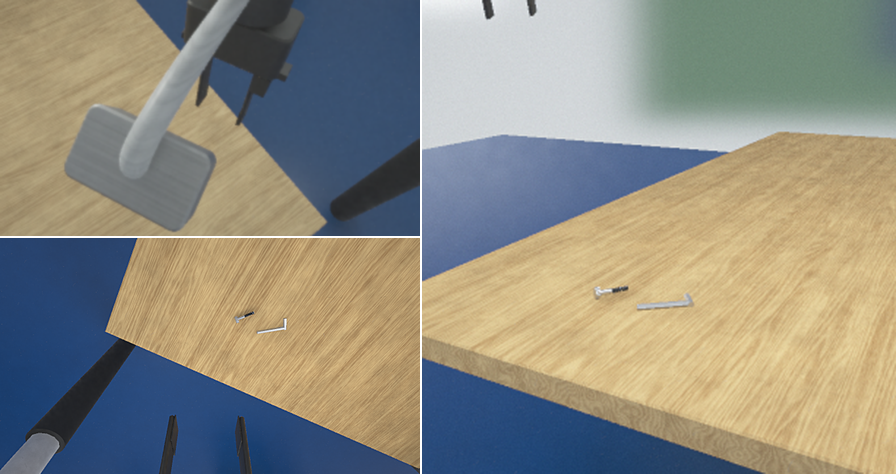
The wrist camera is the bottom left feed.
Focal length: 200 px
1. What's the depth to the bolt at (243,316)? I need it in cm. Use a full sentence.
The camera is separated from the bolt at (243,316) by 39.7 centimeters.
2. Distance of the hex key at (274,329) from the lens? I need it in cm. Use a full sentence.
The distance between the lens and the hex key at (274,329) is 41.7 centimeters.
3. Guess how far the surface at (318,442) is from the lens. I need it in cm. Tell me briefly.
The depth of the surface at (318,442) is 156.8 centimeters.
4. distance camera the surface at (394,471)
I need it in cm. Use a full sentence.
From where the picture was taken, the surface at (394,471) is about 178.7 centimeters away.
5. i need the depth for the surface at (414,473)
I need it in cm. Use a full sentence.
From the look of it, the surface at (414,473) is 181.7 centimeters from the camera.
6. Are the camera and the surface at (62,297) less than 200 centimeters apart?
yes
